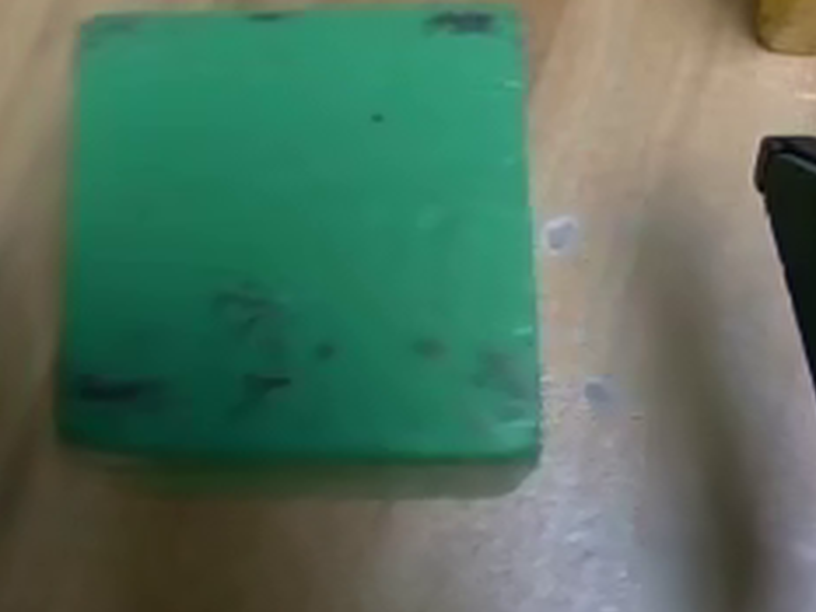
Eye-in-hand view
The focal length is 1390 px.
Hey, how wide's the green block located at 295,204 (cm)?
4.0
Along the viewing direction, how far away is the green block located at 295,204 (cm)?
11.9
